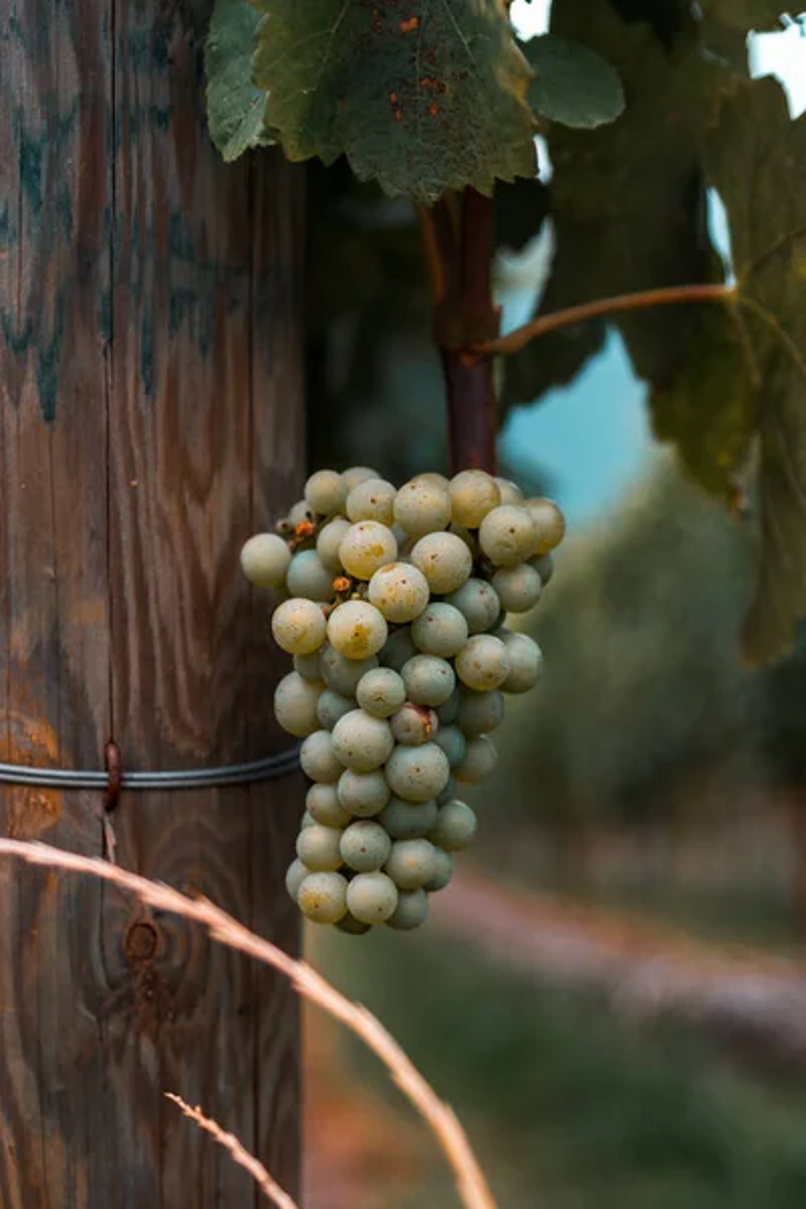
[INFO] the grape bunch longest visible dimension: 13 cm
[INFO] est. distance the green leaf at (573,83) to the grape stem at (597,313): 8 cm
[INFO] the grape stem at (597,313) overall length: 9 cm
